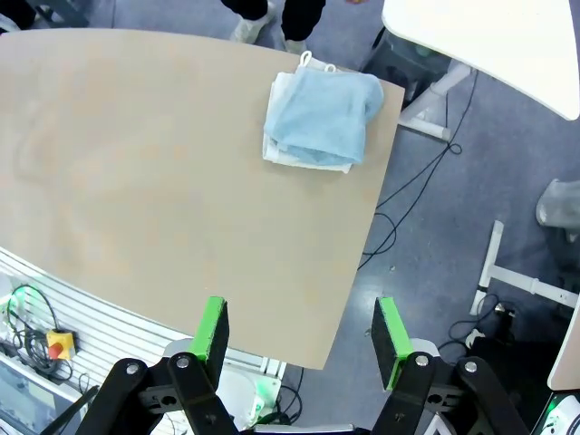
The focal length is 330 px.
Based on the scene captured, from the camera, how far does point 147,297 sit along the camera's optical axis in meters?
0.625

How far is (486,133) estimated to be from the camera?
57.71 inches

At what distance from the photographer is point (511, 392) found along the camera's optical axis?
3.318 ft

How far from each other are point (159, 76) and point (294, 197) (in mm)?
385

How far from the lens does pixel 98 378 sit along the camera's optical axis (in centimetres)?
78.5

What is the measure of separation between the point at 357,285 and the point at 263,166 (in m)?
1.060

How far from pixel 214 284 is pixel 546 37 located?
106.2 centimetres

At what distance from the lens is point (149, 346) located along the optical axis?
77.2 cm

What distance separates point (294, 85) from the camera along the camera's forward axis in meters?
0.557

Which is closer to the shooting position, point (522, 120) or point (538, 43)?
point (538, 43)

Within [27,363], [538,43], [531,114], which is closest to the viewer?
[538,43]

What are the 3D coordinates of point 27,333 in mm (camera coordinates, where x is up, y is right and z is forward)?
(-342, -830, 748)

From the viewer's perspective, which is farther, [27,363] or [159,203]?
[27,363]

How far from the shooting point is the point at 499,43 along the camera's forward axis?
0.602 m

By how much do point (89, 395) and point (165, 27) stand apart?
172.0 centimetres

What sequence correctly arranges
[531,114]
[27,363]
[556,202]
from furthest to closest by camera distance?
[531,114] > [556,202] > [27,363]

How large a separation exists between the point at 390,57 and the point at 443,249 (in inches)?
36.90

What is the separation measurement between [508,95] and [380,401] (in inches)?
71.83

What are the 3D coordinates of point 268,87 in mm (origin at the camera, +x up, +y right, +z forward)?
(269, -46, 606)

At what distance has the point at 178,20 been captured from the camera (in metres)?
1.458

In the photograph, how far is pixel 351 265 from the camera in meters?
0.618

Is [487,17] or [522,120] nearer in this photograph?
[487,17]

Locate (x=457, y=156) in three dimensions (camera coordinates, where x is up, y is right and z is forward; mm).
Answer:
(342, 823, 1477)
